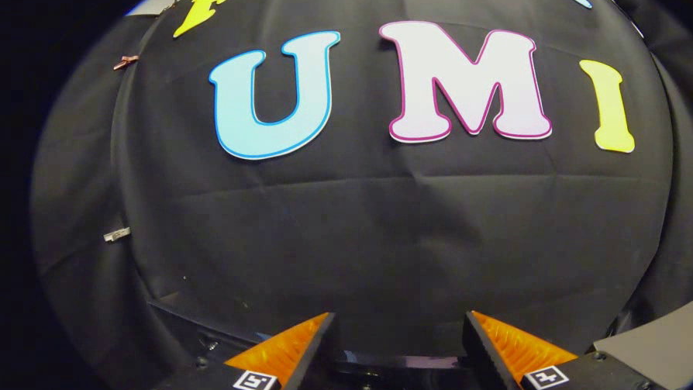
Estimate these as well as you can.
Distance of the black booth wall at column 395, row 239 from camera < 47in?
yes
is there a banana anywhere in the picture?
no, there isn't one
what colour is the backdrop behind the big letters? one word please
black
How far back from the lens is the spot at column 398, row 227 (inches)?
roughly 19in
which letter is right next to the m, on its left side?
the letter u
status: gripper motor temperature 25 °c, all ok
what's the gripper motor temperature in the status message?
the gripper motor is at 25 °c.
